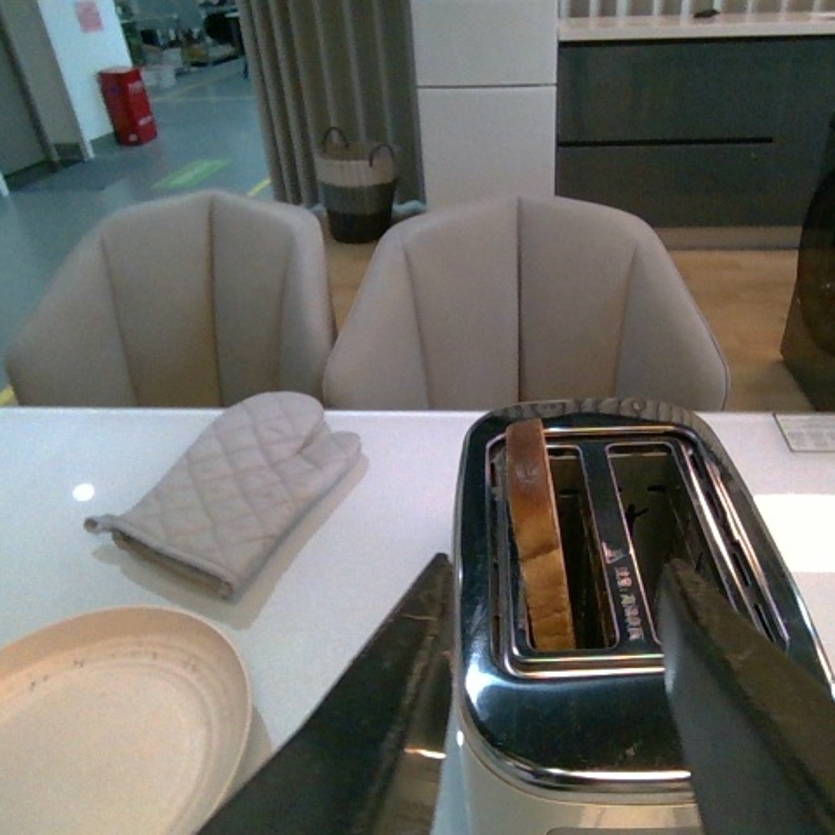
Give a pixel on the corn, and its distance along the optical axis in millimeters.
corn not found

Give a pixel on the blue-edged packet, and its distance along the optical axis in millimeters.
no blue-edged packet in this image

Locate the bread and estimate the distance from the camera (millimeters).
x=541, y=529, 298 millimetres

